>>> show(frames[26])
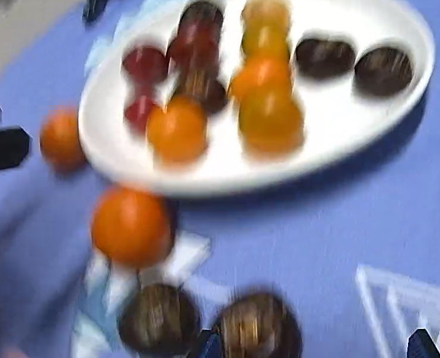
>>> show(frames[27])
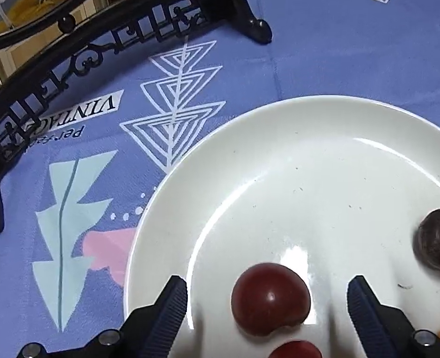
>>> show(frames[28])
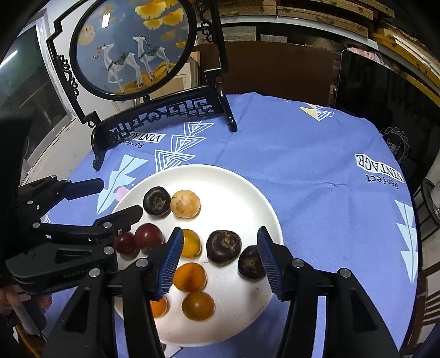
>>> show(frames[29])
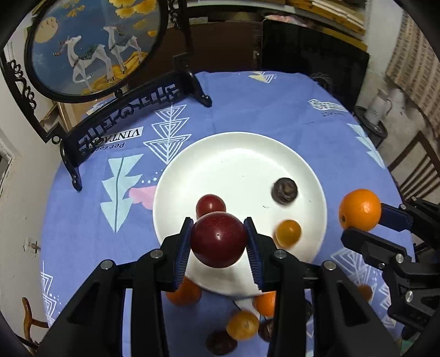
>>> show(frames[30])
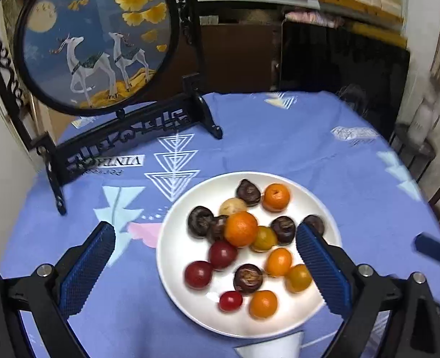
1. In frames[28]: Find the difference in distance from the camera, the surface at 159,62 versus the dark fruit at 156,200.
42 mm
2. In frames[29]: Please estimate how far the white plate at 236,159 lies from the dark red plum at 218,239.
214 mm
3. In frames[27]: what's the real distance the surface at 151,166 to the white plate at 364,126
170 mm
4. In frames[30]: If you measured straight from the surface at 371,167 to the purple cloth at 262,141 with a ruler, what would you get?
259 mm
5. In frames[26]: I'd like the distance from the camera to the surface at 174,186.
181 mm
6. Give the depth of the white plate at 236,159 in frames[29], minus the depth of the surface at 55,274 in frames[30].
232 mm
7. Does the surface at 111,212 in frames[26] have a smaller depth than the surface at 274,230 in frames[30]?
Yes
